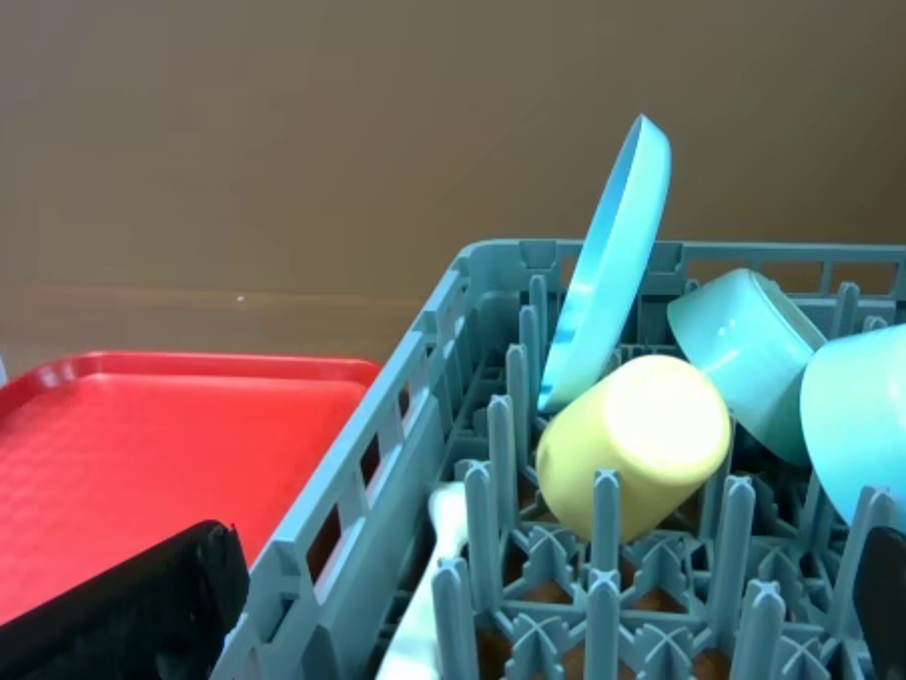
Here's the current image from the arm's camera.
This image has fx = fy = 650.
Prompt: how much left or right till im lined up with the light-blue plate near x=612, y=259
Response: Right: 33 millimeters.

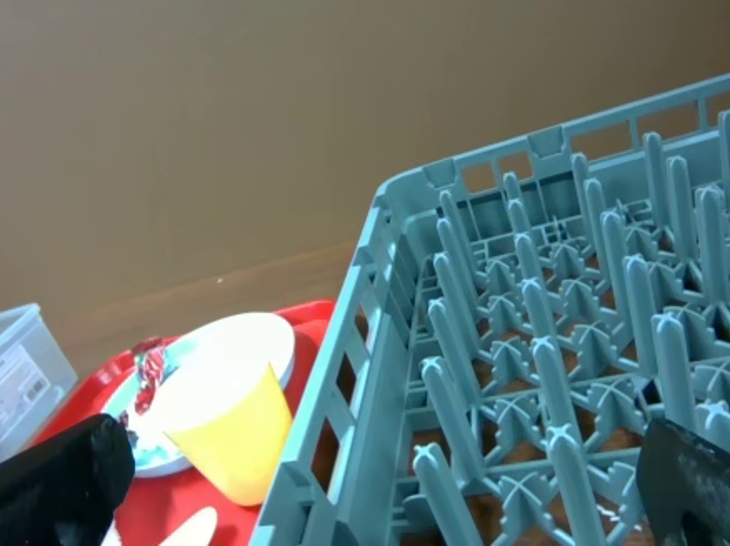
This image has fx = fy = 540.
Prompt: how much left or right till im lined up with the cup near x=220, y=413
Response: Left: 89 millimeters.

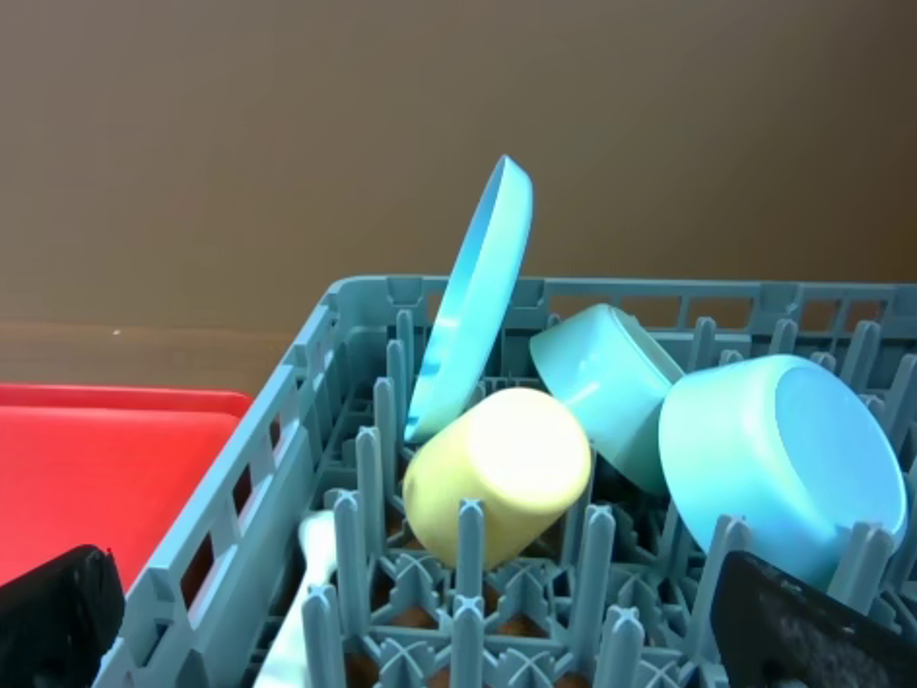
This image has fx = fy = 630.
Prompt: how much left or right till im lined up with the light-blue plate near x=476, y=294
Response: Right: 33 millimeters.

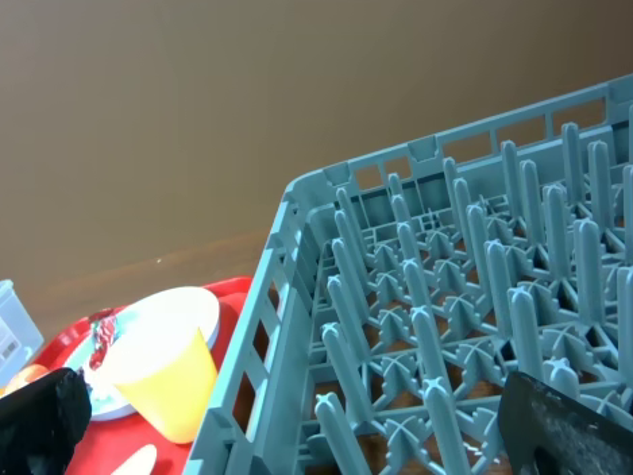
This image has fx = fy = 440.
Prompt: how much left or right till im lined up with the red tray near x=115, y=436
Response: Left: 148 millimeters.

